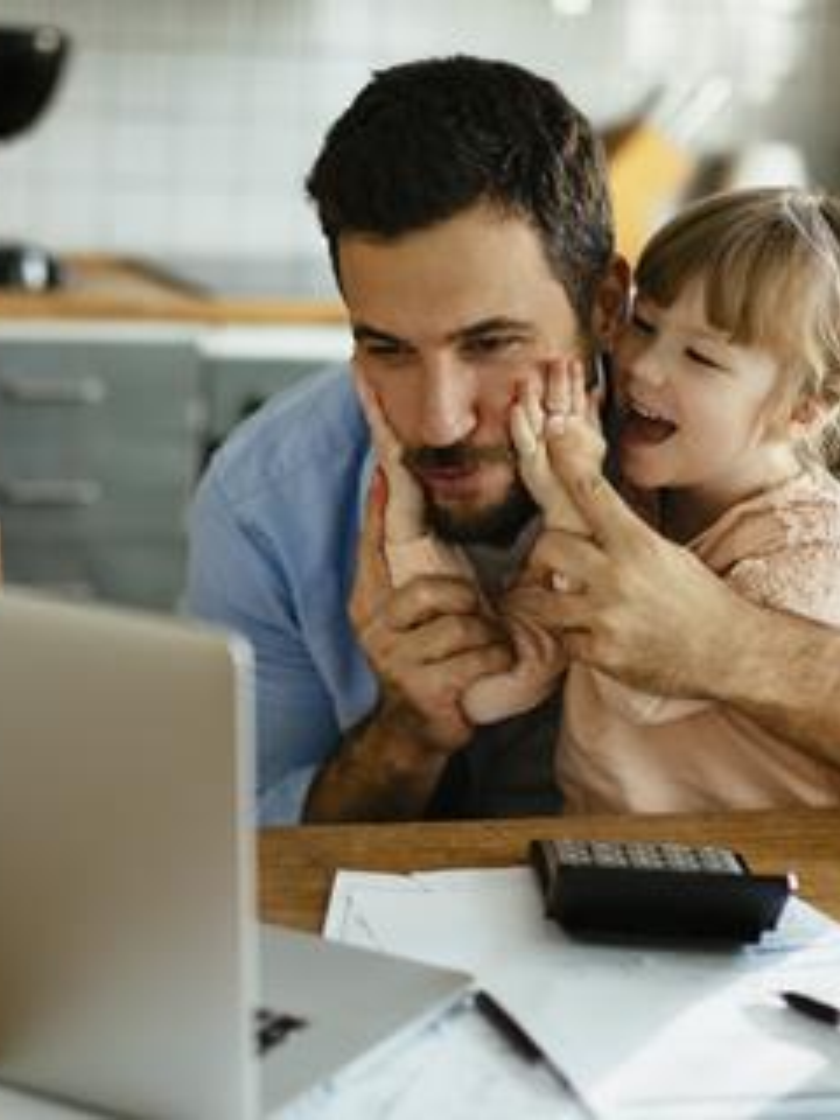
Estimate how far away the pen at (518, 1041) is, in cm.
143.2
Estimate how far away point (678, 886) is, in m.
1.580
